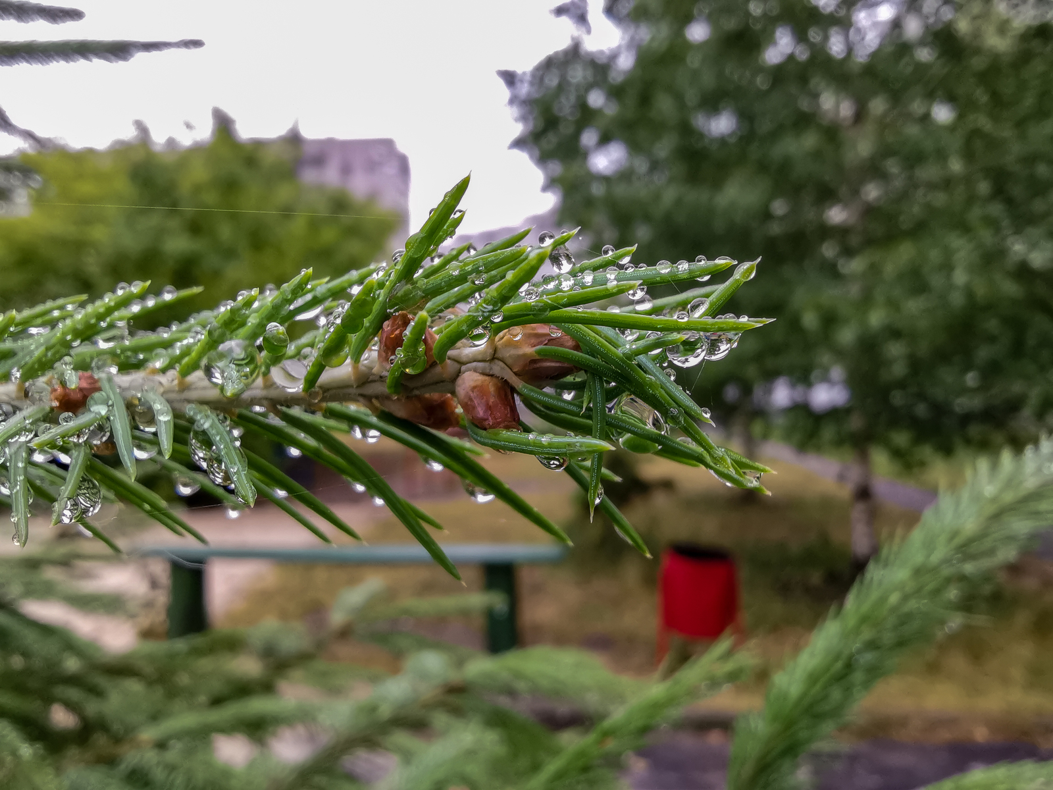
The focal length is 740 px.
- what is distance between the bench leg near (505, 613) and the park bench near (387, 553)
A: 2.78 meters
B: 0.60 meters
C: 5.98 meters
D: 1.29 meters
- B: 0.60 meters
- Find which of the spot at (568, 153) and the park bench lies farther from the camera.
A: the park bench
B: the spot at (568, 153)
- B: the spot at (568, 153)
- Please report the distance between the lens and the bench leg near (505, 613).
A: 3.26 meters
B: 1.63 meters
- A: 3.26 meters
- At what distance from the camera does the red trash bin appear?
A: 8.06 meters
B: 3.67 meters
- B: 3.67 meters
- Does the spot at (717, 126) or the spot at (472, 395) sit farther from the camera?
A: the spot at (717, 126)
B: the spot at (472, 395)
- A: the spot at (717, 126)
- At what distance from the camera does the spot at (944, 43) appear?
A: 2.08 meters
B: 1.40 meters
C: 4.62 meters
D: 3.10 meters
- D: 3.10 meters
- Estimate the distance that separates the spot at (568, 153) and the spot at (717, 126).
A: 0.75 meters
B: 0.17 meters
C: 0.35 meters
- A: 0.75 meters
